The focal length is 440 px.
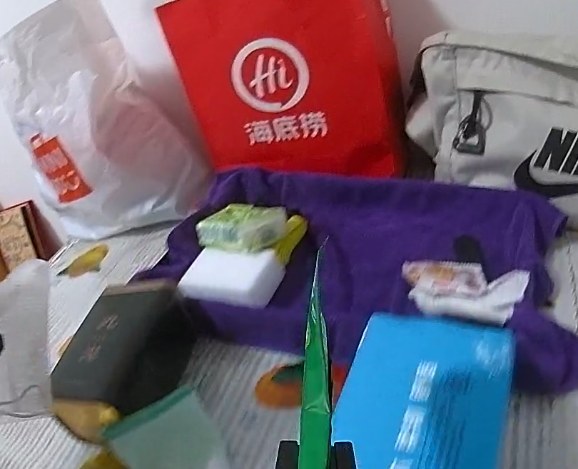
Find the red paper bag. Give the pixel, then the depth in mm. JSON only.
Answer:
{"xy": [292, 78], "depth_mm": 451}

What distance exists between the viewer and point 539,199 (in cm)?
35.5

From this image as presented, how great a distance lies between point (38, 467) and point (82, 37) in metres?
0.443

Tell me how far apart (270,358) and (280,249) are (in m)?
0.103

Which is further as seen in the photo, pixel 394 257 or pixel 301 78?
pixel 301 78

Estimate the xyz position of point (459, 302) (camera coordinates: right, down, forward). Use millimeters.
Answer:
(120, 45, 292)

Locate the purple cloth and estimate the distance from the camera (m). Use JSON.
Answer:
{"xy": [377, 229], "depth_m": 0.430}

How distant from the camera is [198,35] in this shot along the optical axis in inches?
17.94

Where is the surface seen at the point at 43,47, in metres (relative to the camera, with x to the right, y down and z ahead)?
(-0.277, -0.233, 0.418)

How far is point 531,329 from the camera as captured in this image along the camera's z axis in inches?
9.43

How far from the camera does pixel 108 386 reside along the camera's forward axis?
256mm

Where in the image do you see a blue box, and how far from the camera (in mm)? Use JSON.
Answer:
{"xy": [429, 420], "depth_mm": 183}

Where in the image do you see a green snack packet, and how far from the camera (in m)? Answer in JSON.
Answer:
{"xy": [317, 386], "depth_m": 0.107}

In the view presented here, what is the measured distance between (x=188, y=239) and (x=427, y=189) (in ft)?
0.806

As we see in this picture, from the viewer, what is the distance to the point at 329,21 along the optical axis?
406 mm

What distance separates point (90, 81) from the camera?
1.477 ft

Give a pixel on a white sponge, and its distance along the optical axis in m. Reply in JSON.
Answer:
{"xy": [232, 274], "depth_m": 0.364}

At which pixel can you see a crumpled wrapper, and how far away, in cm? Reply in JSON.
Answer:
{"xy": [462, 286], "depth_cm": 30.2}

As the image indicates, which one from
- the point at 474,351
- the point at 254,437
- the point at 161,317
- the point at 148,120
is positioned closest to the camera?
the point at 474,351

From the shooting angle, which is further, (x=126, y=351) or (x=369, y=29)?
(x=369, y=29)

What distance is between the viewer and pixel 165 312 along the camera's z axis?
1.050 feet

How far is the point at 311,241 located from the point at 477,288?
0.577ft

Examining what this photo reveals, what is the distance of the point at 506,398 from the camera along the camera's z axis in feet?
0.616
